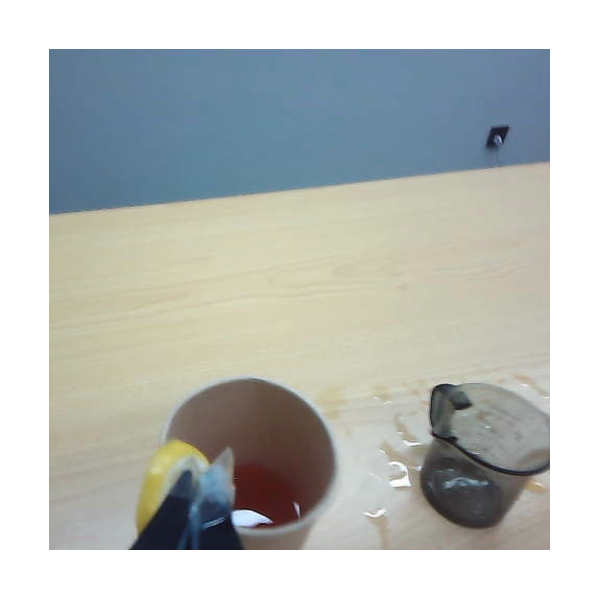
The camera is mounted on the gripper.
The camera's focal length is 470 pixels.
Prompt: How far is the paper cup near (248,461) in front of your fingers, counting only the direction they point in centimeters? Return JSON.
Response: {"result_cm": 11.3}

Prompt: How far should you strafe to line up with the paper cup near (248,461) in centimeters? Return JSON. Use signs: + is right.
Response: {"right_cm": 1.1}

